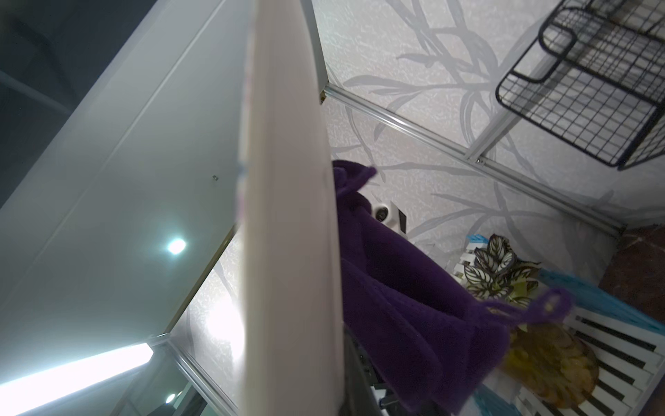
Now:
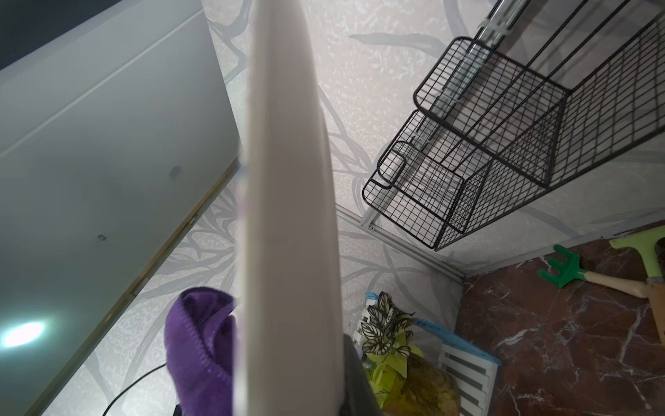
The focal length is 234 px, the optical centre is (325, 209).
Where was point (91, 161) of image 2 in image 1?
[201, 110]
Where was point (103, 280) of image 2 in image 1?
[219, 212]
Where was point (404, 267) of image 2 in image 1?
[522, 211]
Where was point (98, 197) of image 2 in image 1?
[209, 142]
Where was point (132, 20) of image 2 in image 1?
out of view
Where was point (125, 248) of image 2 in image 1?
[232, 187]
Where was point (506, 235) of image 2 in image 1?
out of view
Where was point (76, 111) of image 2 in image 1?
[185, 64]
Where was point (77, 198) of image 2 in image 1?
[195, 143]
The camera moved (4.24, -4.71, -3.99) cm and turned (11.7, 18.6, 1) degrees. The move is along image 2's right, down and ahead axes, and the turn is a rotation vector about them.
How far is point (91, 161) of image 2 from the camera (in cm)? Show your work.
Same point in image 1: (201, 110)
Lens distortion: small, but non-square pixels can throw off triangulation
Depth by eye: about 145.3 cm
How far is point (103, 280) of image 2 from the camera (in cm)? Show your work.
Same point in image 1: (219, 212)
Lens distortion: small
With the camera's turn undone = (219, 212) rotated by (-11.7, -18.6, -1) degrees = (102, 271)
Shift in y = 271 - 280 = -9 px, too small to triangulate
Depth by eye: about 193.7 cm
